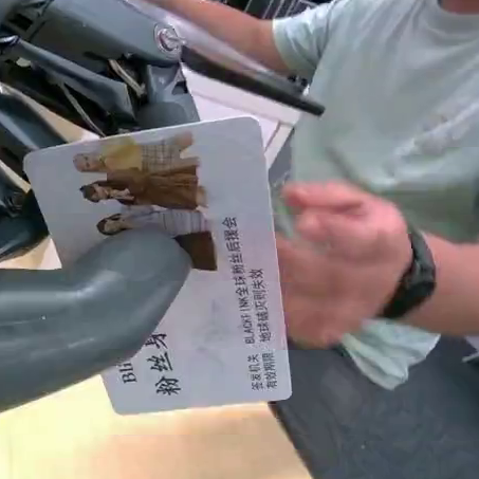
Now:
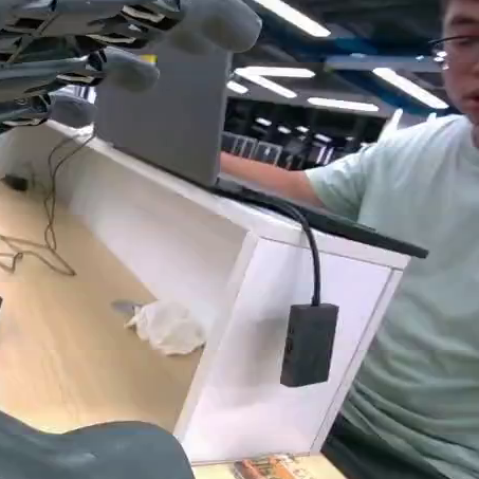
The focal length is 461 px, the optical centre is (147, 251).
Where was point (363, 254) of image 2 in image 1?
[241, 101]
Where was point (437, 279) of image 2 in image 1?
[365, 148]
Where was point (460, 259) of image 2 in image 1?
[391, 128]
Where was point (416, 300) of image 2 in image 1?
[342, 168]
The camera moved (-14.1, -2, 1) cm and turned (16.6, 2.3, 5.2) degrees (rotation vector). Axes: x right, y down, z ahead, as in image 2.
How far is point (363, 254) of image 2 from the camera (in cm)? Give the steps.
Same point in image 1: (241, 101)
Lens distortion: small
Without the rotation = (241, 101) rotated by (-16.6, -2.3, -5.2) degrees = (210, 233)
Disparity in x = 210 - 363 = -153 px
Pixels from centre = 210 - 147 = 63 px
Depth = (focal length * move right - pixels from centre * move ahead) / disparity = (461 * (-14.1) - 63 * 1) / (-153) = (-6500.1 - 63) / (-153) = -6563.1 / (-153) = 42.9 cm
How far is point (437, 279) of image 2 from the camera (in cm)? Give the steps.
Same point in image 1: (365, 148)
Lens distortion: small
Without the rotation = (365, 148) rotated by (-16.6, -2.3, -5.2) degrees = (333, 266)
Disparity in x = 333 - 437 = -104 px
Pixels from centre = 333 - 147 = 186 px
Depth = (focal length * move right - pixels from centre * move ahead) / disparity = (461 * (-14.1) - 186 * 1) / (-104) = (-6500.1 - 186) / (-104) = -6686.1 / (-104) = 64.3 cm
